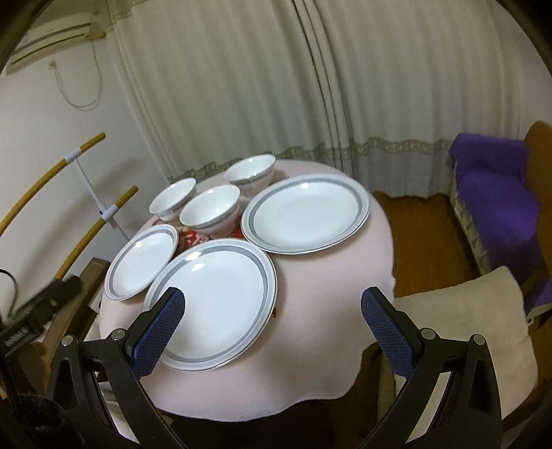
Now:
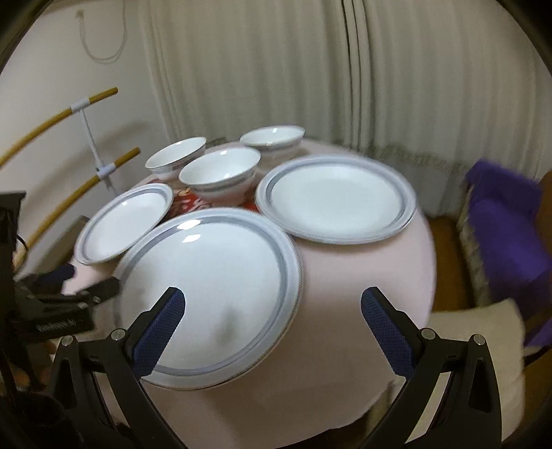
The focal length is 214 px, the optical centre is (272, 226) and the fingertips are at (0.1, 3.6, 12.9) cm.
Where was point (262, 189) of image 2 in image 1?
[245, 218]
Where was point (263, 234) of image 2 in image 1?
[249, 255]
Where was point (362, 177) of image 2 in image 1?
[326, 189]
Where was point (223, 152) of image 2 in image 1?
[211, 191]
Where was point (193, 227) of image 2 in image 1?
[197, 258]
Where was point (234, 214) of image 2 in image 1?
[225, 243]
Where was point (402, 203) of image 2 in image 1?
[359, 206]
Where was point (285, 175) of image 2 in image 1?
[263, 202]
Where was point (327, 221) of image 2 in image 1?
[299, 235]
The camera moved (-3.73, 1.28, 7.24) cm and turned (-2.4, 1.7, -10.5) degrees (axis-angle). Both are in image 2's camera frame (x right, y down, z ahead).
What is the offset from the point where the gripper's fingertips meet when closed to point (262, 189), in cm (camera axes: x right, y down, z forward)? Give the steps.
In image 1: (245, 218)
Lens distortion: small
Without the rotation = (245, 218) rotated by (2.4, -1.7, 10.5) degrees = (241, 204)
Parallax in x = 241 - 262 = -21 px
Pixels from centre = 241 - 272 = -31 px
Depth = (focal length * move right - pixels from centre * move ahead) / parallax = (214 * (-3.73) - (-31) * 7.24) / (-21) = (-798.22 - (-224.44)) / (-21) = -573.78 / (-21) = 27.3 cm
Right of the camera ~ -1.3 cm
Down from the camera ~ -4.9 cm
From the fingertips = (right, down, depth) - fingertips = (-1.3, -4.9, 27.3) - (0.1, 3.6, 12.9) = (-1.4, -8.5, 14.4) cm
Between the fingers? no
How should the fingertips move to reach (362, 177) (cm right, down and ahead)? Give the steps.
In image 1: (326, 189)
Lens distortion: too large to triangulate
Estimated depth ~ 30.8 cm
Right of the camera ~ 14.1 cm
Down from the camera ~ -7.8 cm
From the fingertips = (right, down, depth) - fingertips = (14.1, -7.8, 30.8) - (0.1, 3.6, 12.9) = (14.0, -11.4, 17.9) cm
Between the fingers? no
